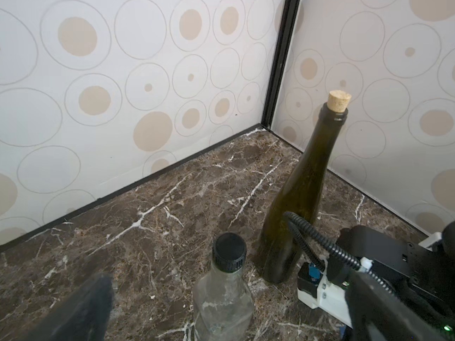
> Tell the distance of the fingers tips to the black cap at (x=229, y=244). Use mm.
About 102 millimetres.
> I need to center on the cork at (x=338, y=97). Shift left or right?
Right.
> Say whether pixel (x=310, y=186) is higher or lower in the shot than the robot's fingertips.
Pixel (x=310, y=186) is higher in the shot.
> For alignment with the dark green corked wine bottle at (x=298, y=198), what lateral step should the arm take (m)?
0.10 metres right.
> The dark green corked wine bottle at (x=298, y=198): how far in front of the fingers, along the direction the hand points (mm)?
About 199 millimetres.
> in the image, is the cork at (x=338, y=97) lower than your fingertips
No.
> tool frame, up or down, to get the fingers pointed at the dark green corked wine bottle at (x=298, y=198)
Down.
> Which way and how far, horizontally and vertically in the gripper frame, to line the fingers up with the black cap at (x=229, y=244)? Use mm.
1 millimetre right, 64 millimetres down.
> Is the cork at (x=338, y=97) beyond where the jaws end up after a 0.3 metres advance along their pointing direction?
No.
